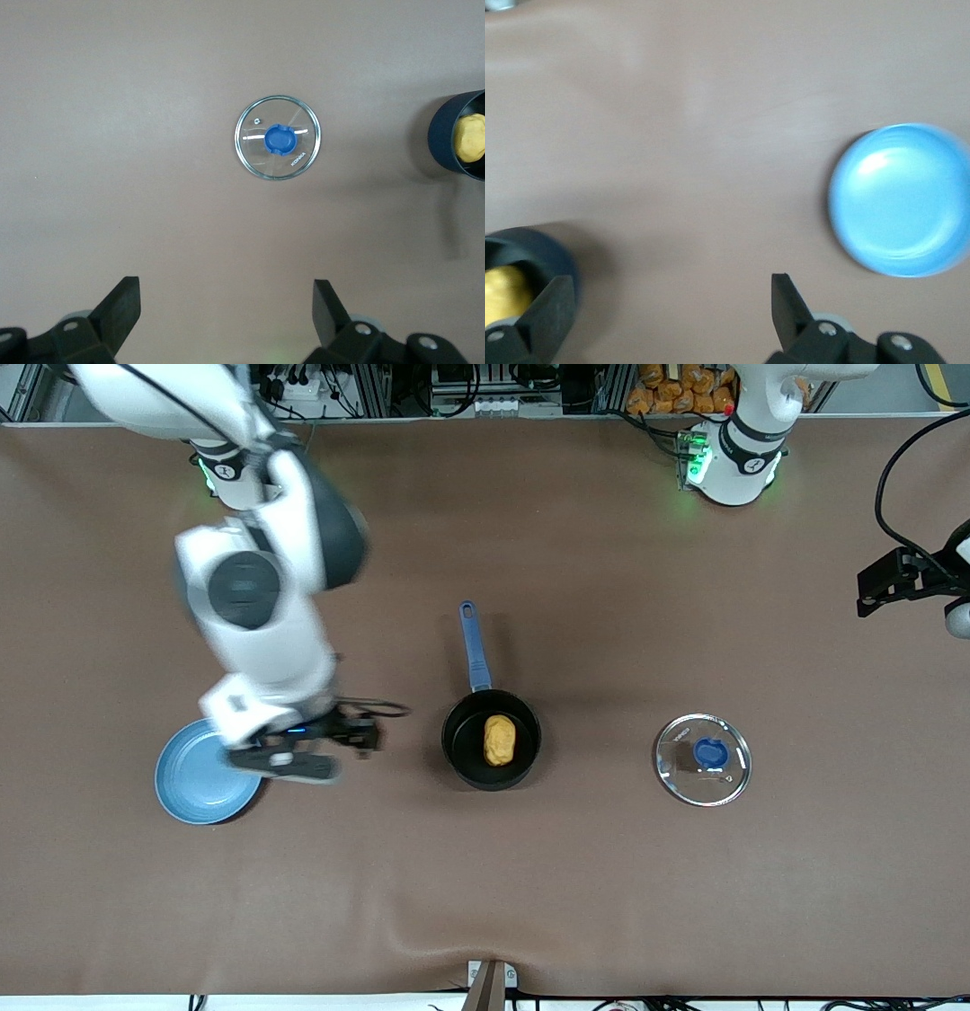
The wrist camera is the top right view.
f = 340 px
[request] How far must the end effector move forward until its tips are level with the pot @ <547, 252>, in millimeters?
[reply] 212 millimeters
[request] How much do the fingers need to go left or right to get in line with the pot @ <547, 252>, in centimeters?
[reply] Left: 15.7 centimeters
